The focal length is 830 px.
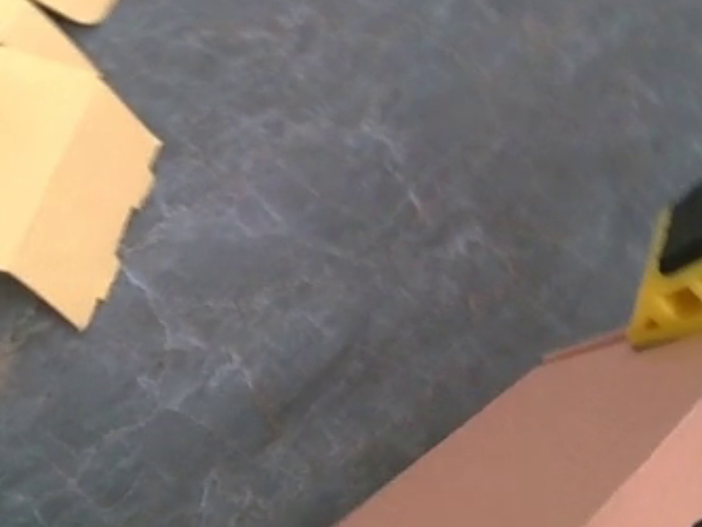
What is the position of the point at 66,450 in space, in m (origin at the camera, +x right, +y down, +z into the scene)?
(-0.094, 0.061, 0.266)

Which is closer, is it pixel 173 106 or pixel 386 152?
pixel 173 106

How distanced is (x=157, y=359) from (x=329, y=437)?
0.068 meters

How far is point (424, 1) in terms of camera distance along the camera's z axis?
0.483m

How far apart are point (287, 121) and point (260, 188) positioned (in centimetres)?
4.7

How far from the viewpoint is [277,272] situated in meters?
0.335

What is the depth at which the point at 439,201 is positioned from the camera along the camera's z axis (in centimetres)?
38.9

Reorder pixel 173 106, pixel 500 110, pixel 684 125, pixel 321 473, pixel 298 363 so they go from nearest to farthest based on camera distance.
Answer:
1. pixel 321 473
2. pixel 298 363
3. pixel 173 106
4. pixel 500 110
5. pixel 684 125

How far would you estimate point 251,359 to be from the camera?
309mm

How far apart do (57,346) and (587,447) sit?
0.179 metres

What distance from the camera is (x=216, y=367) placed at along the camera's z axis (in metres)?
0.302

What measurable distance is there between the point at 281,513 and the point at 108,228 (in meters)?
0.123

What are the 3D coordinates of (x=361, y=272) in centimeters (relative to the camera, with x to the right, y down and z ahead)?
(0.4, 0.4, 34.9)

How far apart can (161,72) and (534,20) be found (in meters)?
0.241

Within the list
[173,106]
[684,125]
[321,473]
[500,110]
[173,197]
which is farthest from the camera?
[684,125]

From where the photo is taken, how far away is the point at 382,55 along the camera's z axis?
1.442 ft

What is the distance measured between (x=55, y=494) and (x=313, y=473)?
87 millimetres

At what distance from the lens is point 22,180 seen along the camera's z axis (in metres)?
0.285

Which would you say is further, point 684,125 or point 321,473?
point 684,125

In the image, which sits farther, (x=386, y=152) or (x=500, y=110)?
(x=500, y=110)

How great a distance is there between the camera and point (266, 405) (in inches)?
11.80

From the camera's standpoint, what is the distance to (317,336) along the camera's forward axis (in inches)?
12.78

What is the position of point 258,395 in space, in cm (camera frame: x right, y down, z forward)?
(-3.4, 4.8, 30.1)
